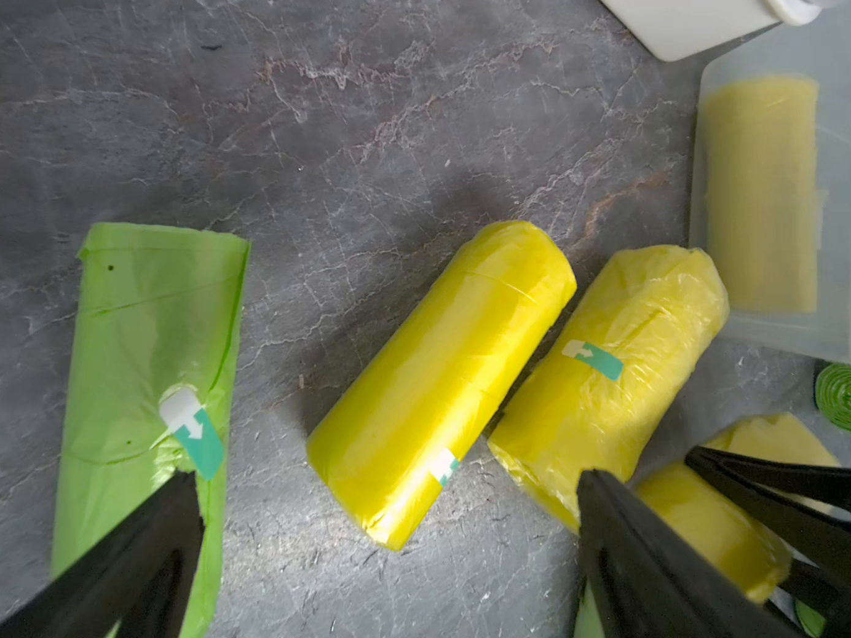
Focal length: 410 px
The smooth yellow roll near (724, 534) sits 8 in from the gripper's fingertips.
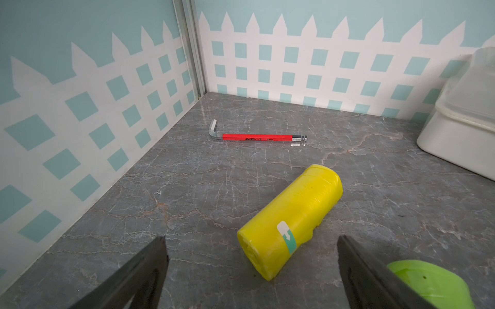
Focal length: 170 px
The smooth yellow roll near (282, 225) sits 3 in from the gripper's fingertips.
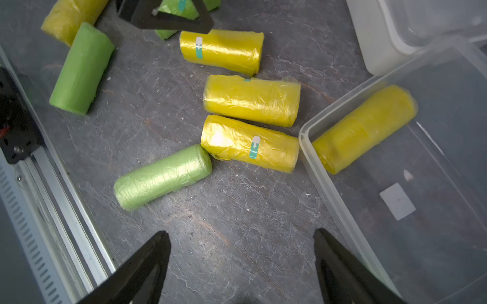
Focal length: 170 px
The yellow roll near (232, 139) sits 6 in from the gripper's fingertips.
